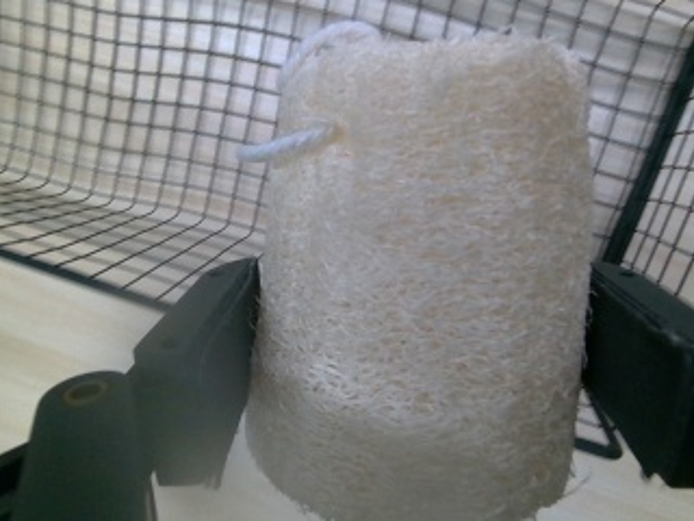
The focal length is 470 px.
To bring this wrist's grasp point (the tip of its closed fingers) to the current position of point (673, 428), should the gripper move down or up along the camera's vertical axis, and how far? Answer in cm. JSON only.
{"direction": "down", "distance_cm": 1.8}

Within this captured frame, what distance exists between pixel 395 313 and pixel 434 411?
14mm

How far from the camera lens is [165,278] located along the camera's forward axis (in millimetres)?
255

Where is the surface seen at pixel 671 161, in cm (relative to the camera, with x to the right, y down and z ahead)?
(13.5, -4.1, 18.7)

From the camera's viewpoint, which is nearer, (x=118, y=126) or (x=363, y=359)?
(x=363, y=359)

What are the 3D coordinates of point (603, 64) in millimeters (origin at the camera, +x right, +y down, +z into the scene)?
(104, -80, 184)

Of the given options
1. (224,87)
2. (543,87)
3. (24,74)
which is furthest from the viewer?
(24,74)

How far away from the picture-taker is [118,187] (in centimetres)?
25.1

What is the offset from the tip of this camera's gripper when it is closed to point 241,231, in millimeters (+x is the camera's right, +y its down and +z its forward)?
(-67, -21, 127)

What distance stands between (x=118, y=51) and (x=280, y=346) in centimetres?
22.5

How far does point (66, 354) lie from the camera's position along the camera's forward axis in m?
0.28

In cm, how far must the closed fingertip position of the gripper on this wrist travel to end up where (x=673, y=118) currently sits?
15.1

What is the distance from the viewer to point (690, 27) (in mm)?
175

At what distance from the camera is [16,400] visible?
0.30m

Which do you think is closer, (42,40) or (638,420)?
(638,420)

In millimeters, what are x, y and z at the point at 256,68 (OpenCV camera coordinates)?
(-41, -89, 219)

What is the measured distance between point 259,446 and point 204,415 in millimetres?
12

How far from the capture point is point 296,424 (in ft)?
0.22

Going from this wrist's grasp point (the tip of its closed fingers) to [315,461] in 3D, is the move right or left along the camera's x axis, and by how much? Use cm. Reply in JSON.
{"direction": "left", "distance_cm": 1.9}

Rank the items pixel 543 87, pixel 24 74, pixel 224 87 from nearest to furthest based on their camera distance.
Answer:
pixel 543 87 → pixel 224 87 → pixel 24 74

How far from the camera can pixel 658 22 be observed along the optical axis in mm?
177

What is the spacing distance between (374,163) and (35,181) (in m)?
0.27

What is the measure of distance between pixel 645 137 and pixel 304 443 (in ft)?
0.63

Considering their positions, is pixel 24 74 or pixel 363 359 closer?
pixel 363 359

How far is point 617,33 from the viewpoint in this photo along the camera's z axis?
0.18 m

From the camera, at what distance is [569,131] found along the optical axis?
0.06m

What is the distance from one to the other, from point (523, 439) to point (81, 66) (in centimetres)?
26.7
